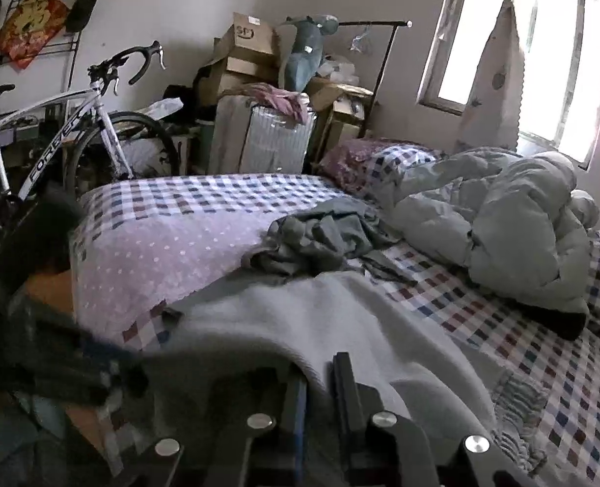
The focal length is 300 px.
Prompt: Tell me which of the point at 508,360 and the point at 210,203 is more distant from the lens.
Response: point at 210,203

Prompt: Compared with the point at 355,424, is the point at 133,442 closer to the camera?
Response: Nope.

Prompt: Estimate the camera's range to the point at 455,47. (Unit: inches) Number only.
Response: 49.0

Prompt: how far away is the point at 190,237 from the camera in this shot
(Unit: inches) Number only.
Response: 18.7

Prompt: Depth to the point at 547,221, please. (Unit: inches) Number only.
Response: 17.9

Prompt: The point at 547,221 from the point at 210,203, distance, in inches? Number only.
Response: 28.0

